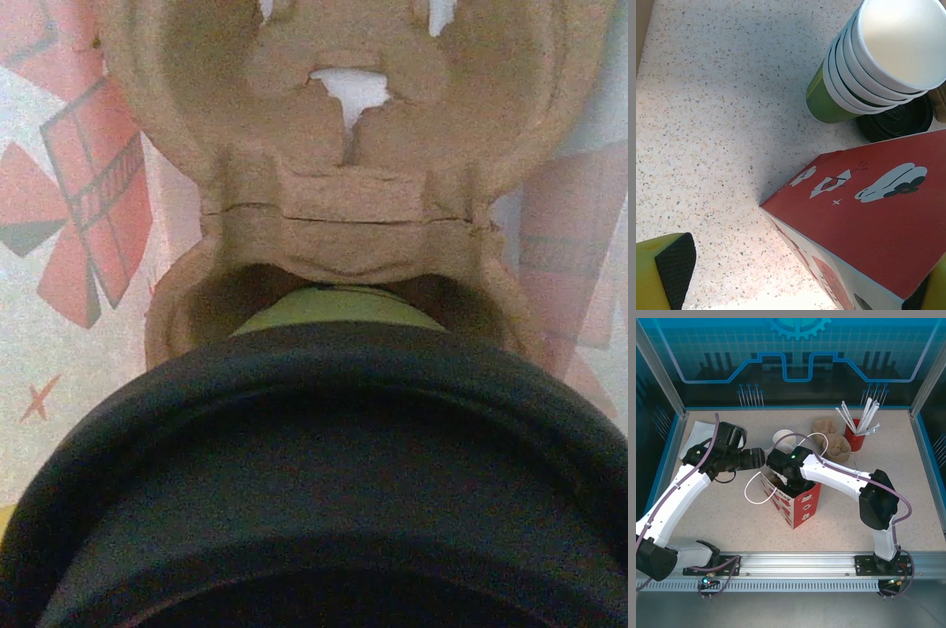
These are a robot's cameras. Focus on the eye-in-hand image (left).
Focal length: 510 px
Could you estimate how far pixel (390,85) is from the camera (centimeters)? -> 14.7 cm
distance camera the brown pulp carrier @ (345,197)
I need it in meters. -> 0.120 m
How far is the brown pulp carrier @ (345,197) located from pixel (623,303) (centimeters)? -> 11.3 cm
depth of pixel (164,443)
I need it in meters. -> 0.062 m
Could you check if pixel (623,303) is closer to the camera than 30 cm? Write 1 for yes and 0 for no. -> 1
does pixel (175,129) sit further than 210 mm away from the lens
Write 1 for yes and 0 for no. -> 0
